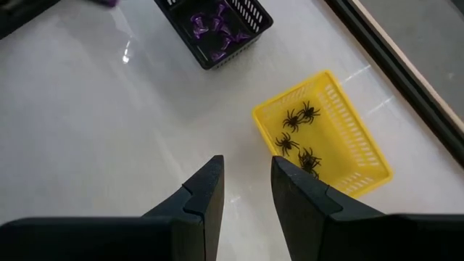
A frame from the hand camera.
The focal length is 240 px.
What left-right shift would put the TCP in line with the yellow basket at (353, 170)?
6.2 inches right
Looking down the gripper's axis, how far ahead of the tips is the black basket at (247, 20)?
11.6 inches
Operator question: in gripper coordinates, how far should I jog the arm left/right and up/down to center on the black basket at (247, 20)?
0.6 inches right, 3.4 inches up
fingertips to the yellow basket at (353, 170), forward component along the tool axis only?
7.3 inches
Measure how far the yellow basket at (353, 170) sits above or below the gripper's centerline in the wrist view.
4.3 inches down
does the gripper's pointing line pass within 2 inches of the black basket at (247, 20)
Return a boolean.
false
